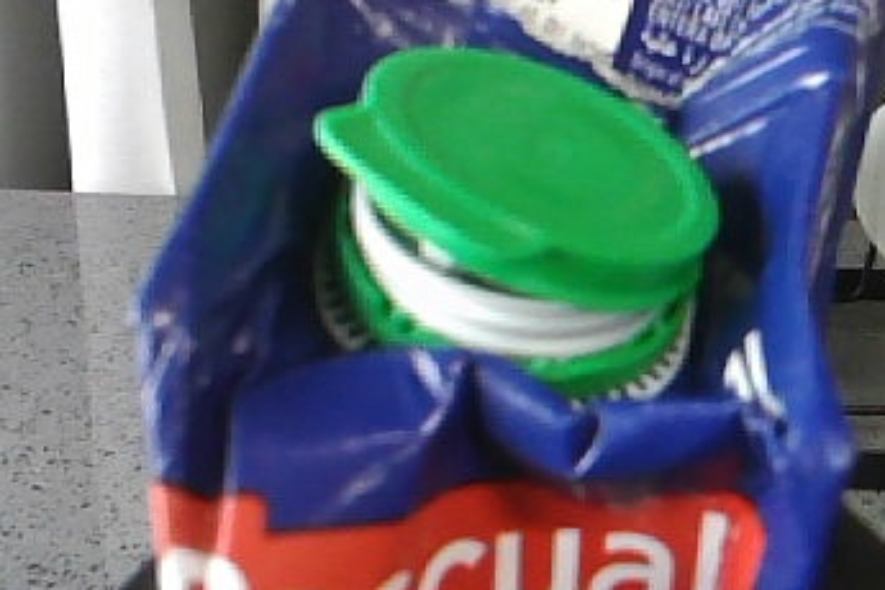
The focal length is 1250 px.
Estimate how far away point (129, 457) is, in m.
0.38
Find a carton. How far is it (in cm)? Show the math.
Location: (504, 511)
Opposite edges: (145, 379), (850, 443)
Apparent size = √((850 - 145)² + (443 - 379)²) = 708 px
Physical size ≈ 4.2 cm
Distance = focal length × physical size / apparent size = 1250 × 4.2 / 708 = 7.4 cm
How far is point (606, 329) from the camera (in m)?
0.08
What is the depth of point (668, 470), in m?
0.08
